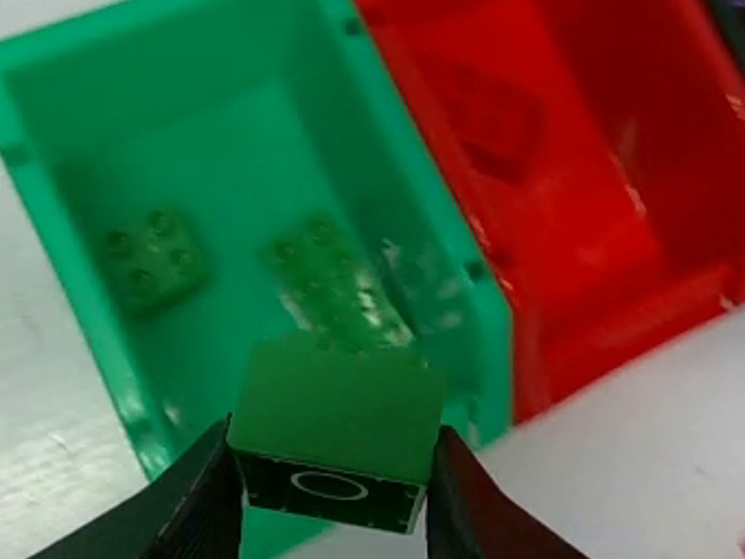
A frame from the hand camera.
> How much is the width of the green lego near (x=336, y=430) (centimeters)? Tell me briefly.
The width across the green lego near (x=336, y=430) works out to 3.2 cm.
> Along the viewing direction, how far away is the green lego near (x=336, y=430) (centimeters)? Tell me briefly.
The distance from the camera to the green lego near (x=336, y=430) is 13.5 cm.
